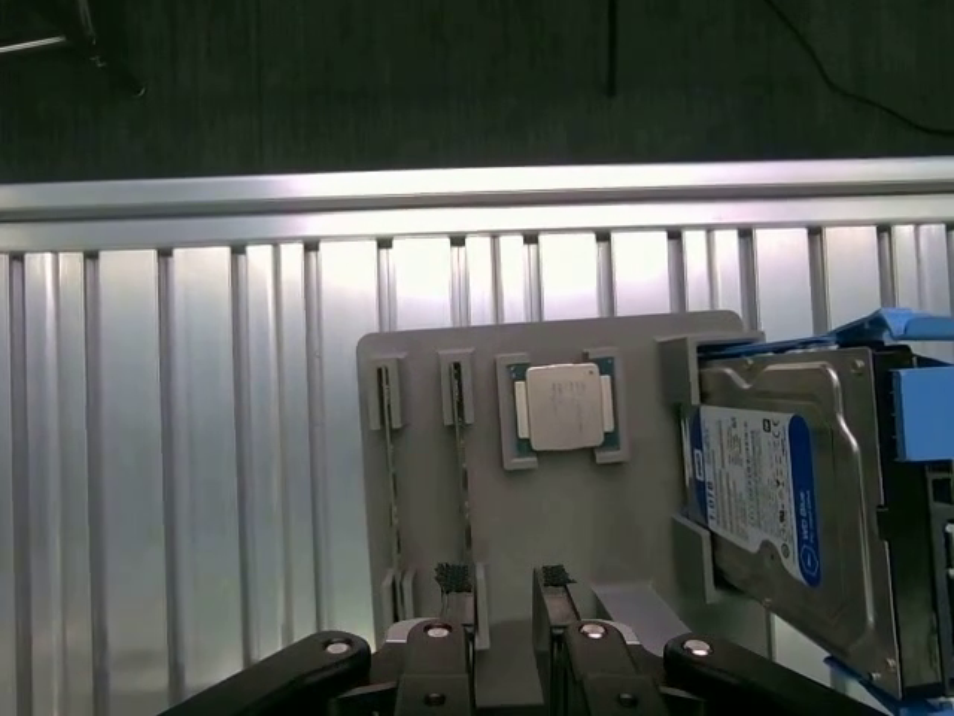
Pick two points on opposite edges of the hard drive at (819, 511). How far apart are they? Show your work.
Real size: about 10.0 cm
Opposite edges: (814, 350), (824, 648)
Apparent size = sqrt((824 - 814)^2 + (648 - 350)^2) = 298 px
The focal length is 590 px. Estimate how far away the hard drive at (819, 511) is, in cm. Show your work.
Depth = focal length * real size / apparent size = 590 * 10.0 / 298 = 19.8 cm
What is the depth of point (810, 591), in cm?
20.0
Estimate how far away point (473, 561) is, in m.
0.30
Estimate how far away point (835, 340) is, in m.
0.19
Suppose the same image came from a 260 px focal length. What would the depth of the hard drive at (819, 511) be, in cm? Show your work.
Depth = focal length * real size / apparent size = 260 * 10.0 / 298 = 8.7 cm
